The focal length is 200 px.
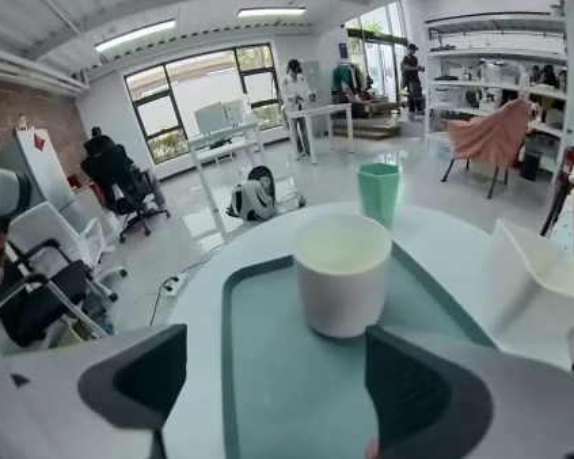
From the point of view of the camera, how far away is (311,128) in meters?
2.618

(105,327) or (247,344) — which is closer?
(247,344)

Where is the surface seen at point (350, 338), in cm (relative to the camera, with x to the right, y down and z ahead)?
(6.3, 10.6, 18.5)

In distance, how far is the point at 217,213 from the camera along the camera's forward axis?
2108 mm

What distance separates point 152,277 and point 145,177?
1.337 m

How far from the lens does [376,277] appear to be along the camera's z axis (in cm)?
14.8

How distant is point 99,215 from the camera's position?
6.980 ft

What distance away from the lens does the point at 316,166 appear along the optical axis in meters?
2.777

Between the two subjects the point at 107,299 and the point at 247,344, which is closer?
the point at 247,344

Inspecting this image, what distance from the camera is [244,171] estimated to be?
3.231m

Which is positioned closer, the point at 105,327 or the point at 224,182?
the point at 105,327

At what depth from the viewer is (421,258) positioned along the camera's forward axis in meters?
0.253

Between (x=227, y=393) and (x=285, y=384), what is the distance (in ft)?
0.169

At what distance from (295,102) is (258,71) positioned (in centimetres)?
229.8

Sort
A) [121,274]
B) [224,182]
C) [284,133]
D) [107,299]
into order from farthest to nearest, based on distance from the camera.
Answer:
1. [284,133]
2. [224,182]
3. [121,274]
4. [107,299]

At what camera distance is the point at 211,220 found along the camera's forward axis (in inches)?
78.76

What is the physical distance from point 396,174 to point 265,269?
0.793ft

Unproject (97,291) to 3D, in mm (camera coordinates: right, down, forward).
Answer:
(-1304, 439, 1058)

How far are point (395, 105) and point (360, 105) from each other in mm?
1008

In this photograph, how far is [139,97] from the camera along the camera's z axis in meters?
3.296

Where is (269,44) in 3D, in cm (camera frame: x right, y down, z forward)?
(-33.4, -435.4, 382.6)

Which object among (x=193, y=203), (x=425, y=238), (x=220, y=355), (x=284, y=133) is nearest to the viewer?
(x=220, y=355)

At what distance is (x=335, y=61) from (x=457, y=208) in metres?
5.330
